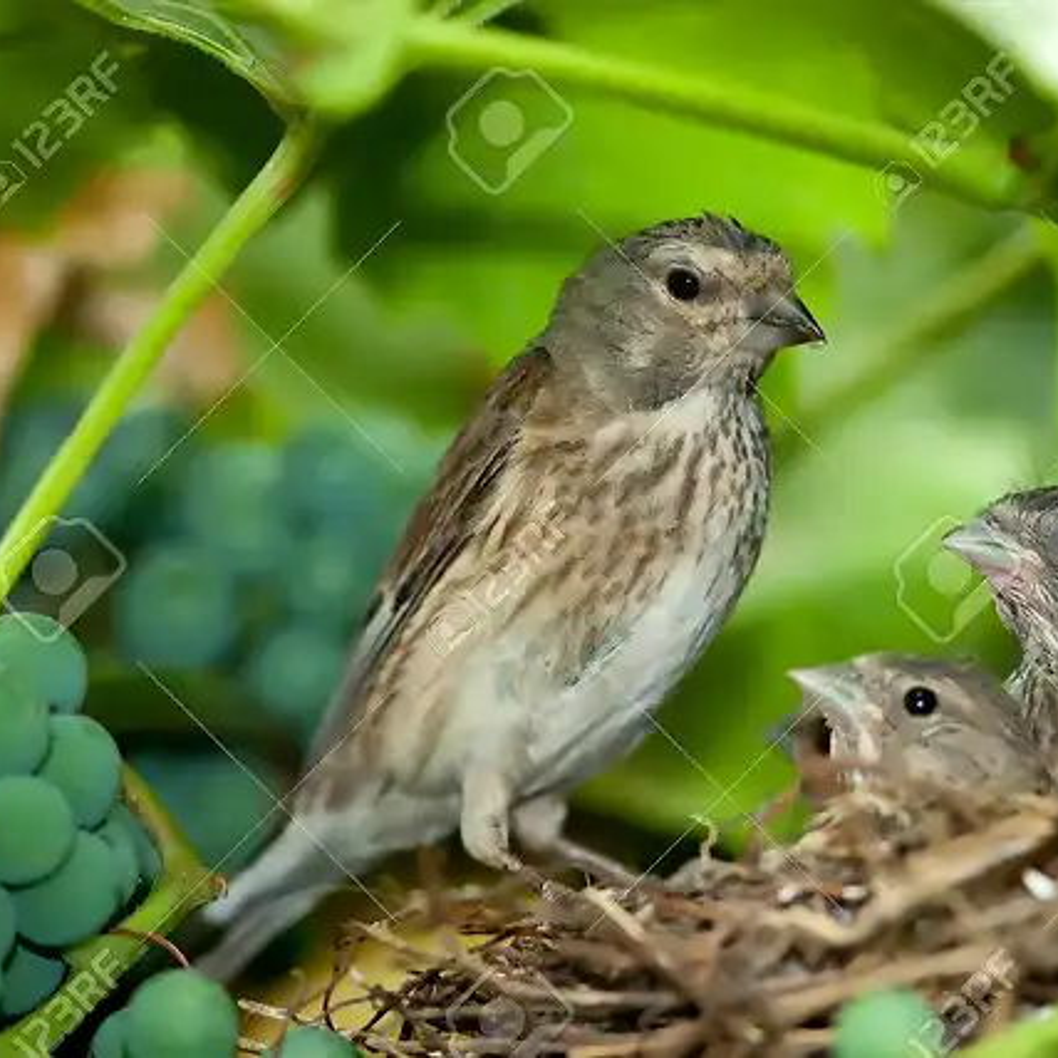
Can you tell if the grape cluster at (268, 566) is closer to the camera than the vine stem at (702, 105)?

no

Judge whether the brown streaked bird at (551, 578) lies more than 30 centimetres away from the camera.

yes

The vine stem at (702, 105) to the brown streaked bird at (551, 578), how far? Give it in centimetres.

about 7.9 centimetres

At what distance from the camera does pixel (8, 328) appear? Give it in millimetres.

about 540 millimetres

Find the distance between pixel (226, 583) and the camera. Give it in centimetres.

about 52.2 centimetres

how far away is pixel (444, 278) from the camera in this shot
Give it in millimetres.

about 535 millimetres

